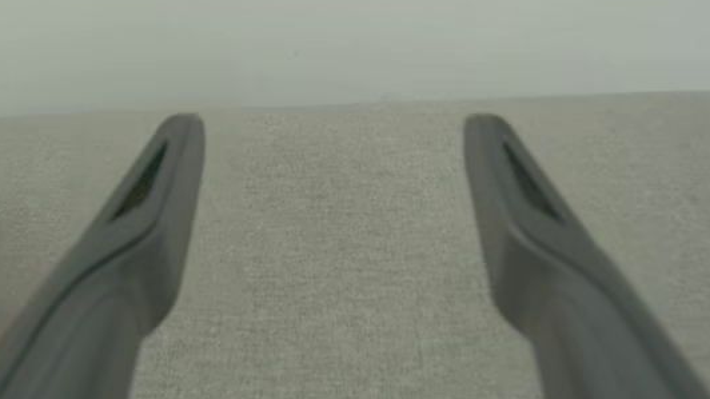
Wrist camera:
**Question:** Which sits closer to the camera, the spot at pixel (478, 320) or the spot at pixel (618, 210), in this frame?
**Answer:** The spot at pixel (478, 320)

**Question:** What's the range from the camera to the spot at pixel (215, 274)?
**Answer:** About 32.7 cm

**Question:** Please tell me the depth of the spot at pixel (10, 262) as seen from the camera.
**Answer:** About 34.2 cm

